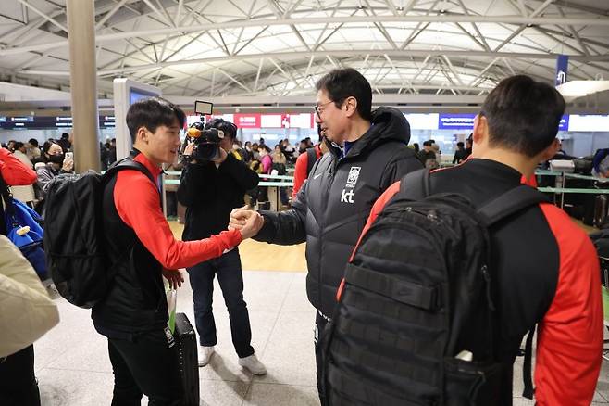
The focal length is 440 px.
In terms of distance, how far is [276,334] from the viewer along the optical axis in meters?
3.59

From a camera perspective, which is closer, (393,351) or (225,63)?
(393,351)

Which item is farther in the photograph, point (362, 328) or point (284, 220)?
point (284, 220)

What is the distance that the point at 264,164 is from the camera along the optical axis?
1019 cm

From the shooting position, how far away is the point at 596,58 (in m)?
14.3

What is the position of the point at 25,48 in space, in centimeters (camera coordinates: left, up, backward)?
(810, 448, -1276)

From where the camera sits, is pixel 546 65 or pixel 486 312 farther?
pixel 546 65

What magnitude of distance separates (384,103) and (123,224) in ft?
39.2

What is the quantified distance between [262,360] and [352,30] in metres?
18.0

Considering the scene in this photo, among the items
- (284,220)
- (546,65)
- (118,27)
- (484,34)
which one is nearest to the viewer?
(284,220)

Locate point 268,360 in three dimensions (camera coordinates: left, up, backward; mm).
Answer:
(257, -1131, -3168)

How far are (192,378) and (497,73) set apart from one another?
1087 inches

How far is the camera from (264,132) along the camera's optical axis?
22125mm

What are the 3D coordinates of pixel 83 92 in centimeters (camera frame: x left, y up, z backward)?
(140, 70, -278)

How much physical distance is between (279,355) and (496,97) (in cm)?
268

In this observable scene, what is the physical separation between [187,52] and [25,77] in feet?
21.4

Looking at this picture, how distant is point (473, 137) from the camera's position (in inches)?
44.3

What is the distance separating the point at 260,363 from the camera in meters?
2.99

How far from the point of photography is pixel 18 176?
10.0ft

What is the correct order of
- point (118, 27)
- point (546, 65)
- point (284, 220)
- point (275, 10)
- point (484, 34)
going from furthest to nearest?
point (546, 65)
point (484, 34)
point (118, 27)
point (275, 10)
point (284, 220)

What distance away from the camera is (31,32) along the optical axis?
13.2 m

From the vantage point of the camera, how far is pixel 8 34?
507 inches

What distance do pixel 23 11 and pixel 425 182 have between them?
1488 cm
